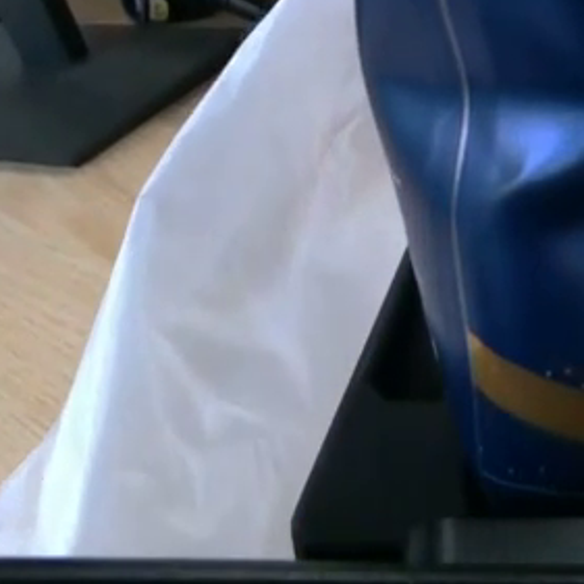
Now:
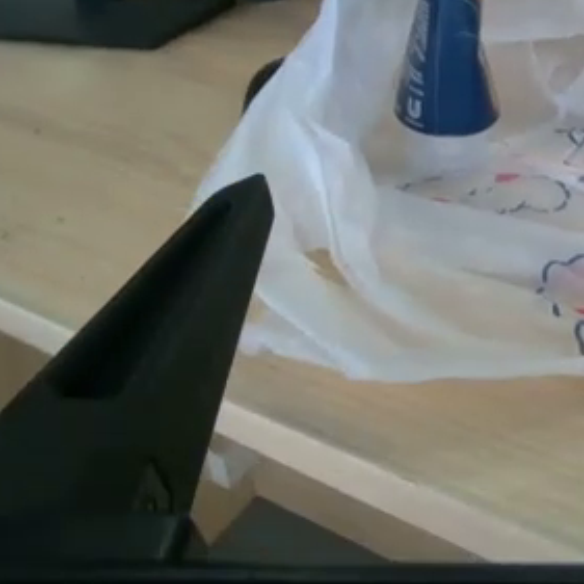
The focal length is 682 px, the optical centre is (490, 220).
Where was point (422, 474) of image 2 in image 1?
out of view
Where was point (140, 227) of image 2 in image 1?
out of view
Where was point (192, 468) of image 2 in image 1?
on the gripper
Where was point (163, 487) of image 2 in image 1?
on the gripper
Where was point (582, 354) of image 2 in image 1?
out of view
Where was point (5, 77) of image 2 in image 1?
out of view
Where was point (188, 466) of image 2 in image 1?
on the gripper
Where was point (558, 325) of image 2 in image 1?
out of view
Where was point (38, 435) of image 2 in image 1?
on the gripper
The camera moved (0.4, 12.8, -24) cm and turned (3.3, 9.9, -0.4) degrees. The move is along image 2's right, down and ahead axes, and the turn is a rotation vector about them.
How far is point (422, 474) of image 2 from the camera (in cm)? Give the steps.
Match in image 1: out of view, so can't triangulate
Depth by eye ≈ 21.1 cm
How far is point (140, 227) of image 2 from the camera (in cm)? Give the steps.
Match in image 1: out of view, so can't triangulate
Depth by eye ≈ 32.6 cm
